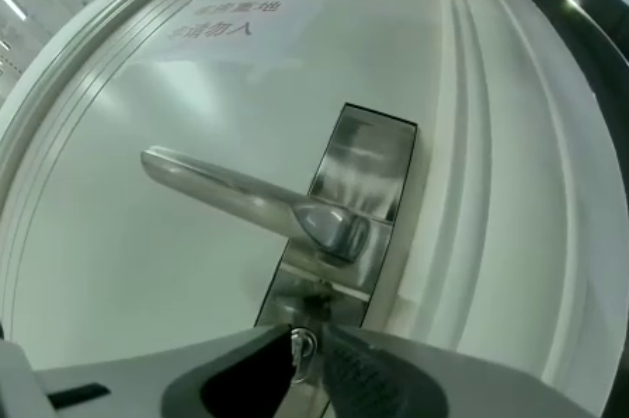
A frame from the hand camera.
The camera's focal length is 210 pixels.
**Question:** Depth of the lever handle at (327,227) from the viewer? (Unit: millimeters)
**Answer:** 94

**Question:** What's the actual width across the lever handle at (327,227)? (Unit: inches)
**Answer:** 0.8

